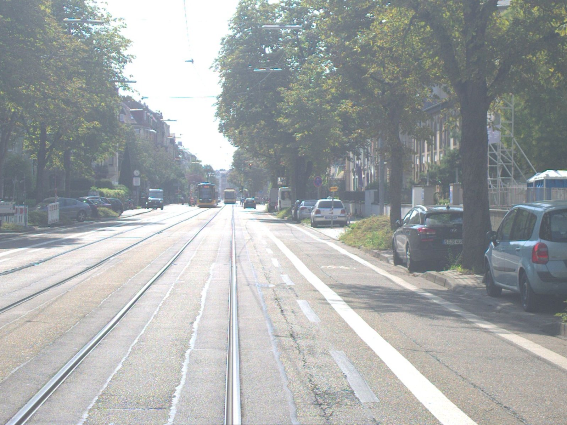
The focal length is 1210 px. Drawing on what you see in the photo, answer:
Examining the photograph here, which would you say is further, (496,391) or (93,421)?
(496,391)

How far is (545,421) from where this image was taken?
8.74 meters

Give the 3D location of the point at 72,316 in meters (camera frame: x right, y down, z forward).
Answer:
(-2.67, 1.30, 15.33)

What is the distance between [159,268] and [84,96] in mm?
37524

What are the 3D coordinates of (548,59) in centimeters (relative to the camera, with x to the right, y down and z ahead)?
(581, -333, 2669)

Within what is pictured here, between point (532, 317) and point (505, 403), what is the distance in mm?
7784

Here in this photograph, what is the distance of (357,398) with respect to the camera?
31.0 feet

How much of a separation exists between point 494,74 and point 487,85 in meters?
0.55

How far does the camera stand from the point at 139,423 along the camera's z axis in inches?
331

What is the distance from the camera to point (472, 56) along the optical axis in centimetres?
2783

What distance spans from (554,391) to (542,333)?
16.6 ft

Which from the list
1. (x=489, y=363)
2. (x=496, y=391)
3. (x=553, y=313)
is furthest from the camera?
(x=553, y=313)

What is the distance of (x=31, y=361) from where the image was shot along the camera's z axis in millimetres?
11070

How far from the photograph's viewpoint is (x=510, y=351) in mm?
13000

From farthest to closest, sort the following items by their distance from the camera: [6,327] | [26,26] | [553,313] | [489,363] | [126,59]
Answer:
[126,59]
[26,26]
[553,313]
[6,327]
[489,363]

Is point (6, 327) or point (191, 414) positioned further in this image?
point (6, 327)

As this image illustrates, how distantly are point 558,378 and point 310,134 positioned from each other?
60810mm

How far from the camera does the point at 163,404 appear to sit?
9.06 metres

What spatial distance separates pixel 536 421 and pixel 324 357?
3.32 metres

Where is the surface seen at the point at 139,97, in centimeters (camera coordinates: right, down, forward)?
(-891, -705, 7491)

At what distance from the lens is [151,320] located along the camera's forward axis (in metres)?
15.0

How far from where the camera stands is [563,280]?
17.0m

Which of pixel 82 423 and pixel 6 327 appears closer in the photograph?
pixel 82 423
